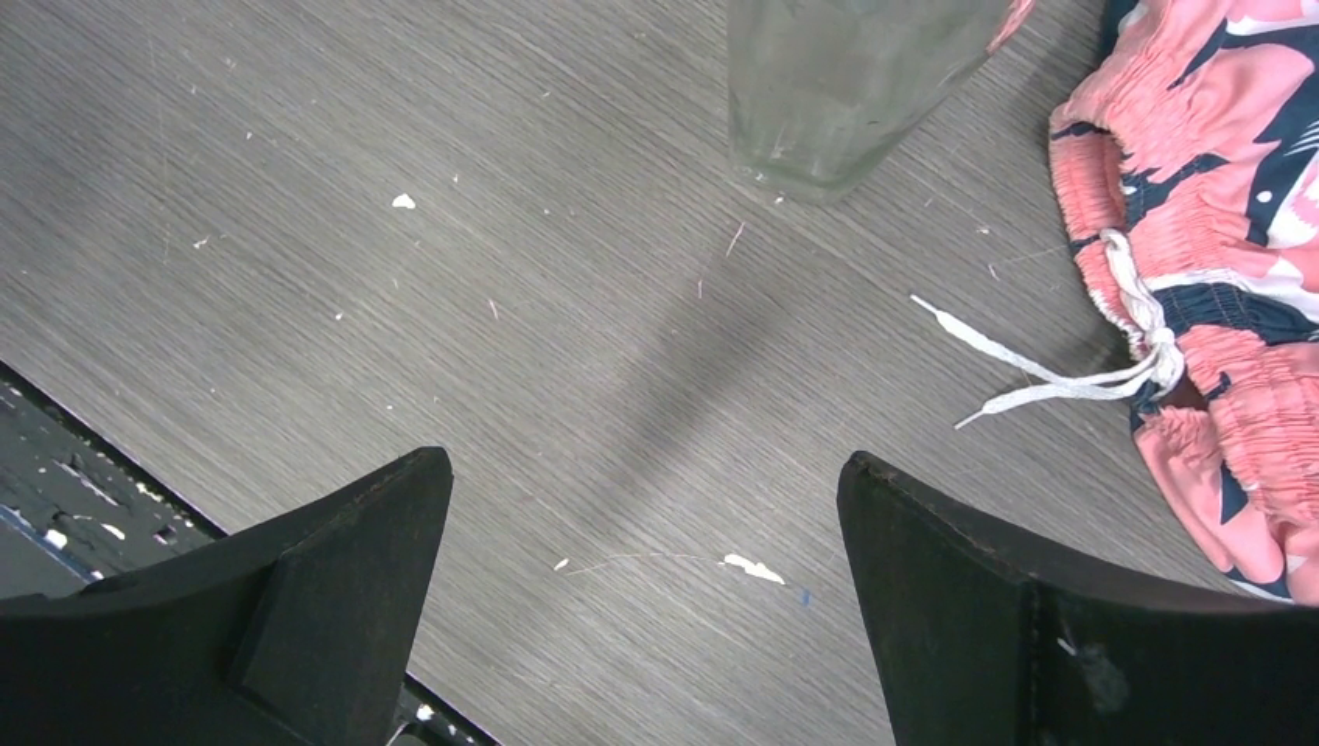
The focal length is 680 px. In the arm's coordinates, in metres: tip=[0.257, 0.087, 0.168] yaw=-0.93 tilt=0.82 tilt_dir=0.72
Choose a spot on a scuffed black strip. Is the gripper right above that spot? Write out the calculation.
Scuffed black strip: pixel (108, 521)
Where the gripper would land: (674, 401)
Gap right in the image ≈ -0.293 m
Gap up in the image ≈ -0.065 m
Image right, in the arm's axes = (cos(yaw), sin(yaw)) = (cos(-0.93), sin(-0.93)) = (0.598, -0.802)
Image up, in the arm's axes = (-sin(yaw), cos(yaw)) = (0.802, 0.598)
Move = gap right · image right + gap up · image up = -0.293 · (0.598, -0.802) + (-0.065) · (0.802, 0.598) = (-0.227, 0.196) m
Goal = tip + move = (0.257, 0.087) + (-0.227, 0.196) = (0.030, 0.283) m
Distance to move = √((-0.227)² + 0.196²) = 0.300 m
Lined up (within 0.02 m)? 0.300 ≥ 0.02, so no
